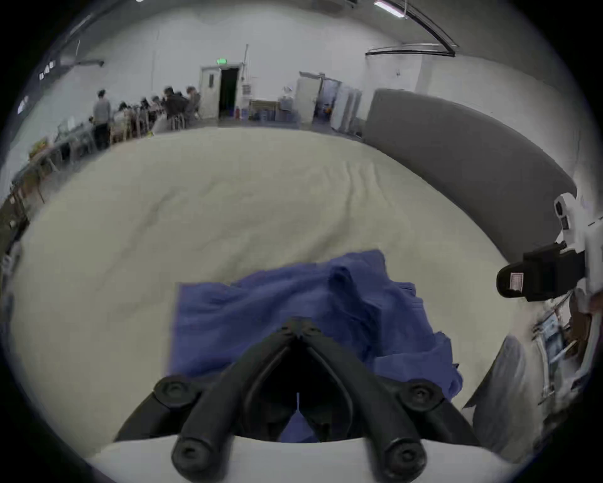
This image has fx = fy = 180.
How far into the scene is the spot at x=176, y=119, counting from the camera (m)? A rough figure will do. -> 3.00
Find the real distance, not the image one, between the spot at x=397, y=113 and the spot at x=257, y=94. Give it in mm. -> 6351
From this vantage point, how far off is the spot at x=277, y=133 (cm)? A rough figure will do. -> 90
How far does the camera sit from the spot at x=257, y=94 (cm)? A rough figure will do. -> 483
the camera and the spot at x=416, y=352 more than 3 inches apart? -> Yes.
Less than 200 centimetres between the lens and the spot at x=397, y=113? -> Yes.
